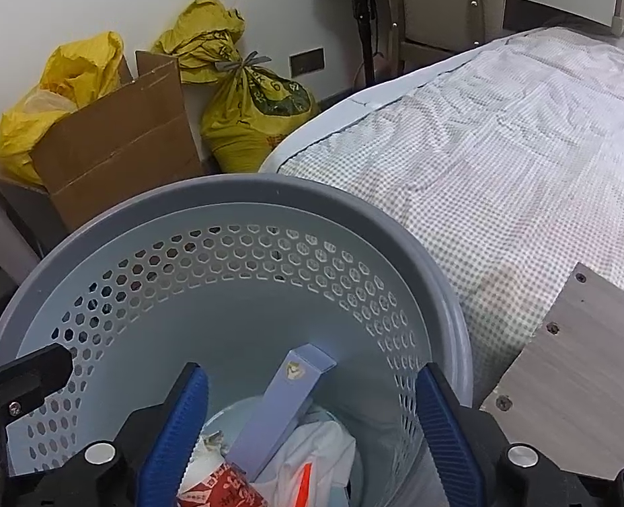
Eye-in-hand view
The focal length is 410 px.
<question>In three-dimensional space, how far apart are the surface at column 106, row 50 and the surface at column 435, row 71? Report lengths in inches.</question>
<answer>26.5in</answer>
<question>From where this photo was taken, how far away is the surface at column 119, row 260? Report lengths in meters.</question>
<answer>0.275m</answer>
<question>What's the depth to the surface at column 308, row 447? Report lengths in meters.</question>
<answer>0.332m</answer>
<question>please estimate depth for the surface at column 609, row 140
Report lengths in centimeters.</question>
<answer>50.1cm</answer>
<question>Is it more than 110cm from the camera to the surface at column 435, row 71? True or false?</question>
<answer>False</answer>
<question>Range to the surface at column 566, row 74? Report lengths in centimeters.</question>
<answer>68.4cm</answer>
